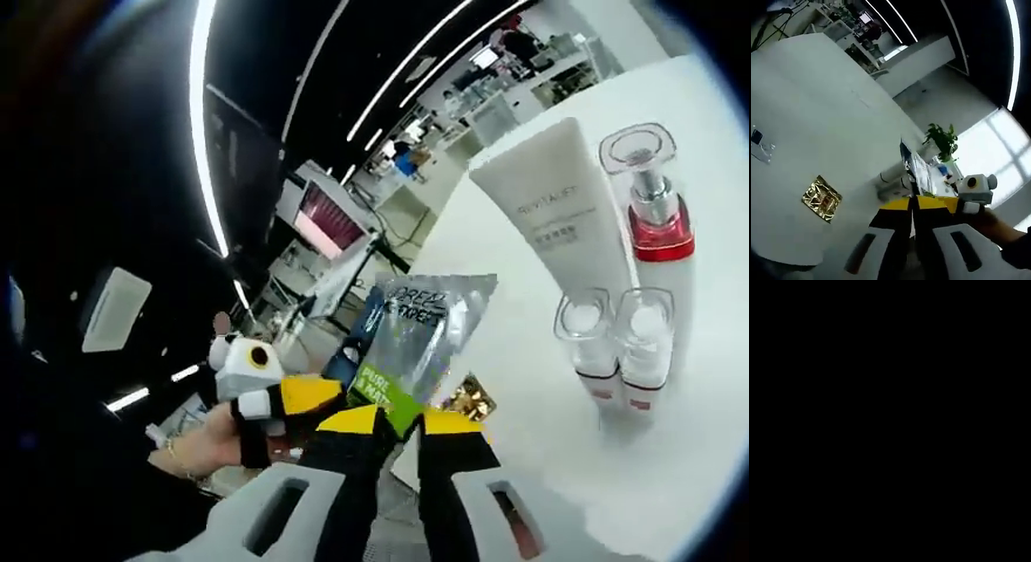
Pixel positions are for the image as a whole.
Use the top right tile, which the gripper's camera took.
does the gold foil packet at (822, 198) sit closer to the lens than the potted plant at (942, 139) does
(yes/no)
yes
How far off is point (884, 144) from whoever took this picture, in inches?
20.4
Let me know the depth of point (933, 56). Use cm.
249.4
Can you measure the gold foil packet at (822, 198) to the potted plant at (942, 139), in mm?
1056
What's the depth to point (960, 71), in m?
2.889
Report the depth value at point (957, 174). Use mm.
2164
